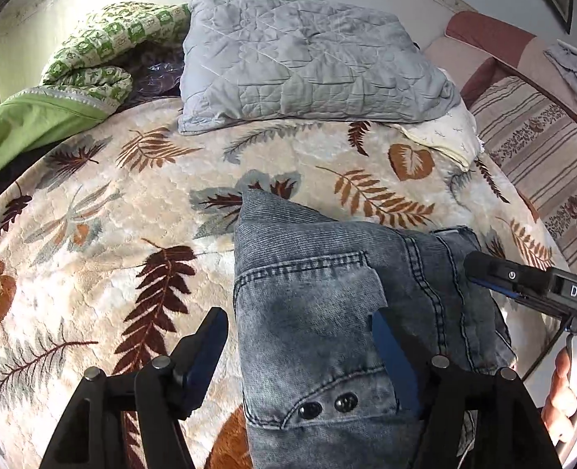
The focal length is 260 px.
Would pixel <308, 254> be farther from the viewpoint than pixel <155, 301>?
no
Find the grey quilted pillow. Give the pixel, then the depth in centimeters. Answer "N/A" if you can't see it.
<308, 64>, 40.1cm
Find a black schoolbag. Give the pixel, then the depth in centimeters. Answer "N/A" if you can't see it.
N/A
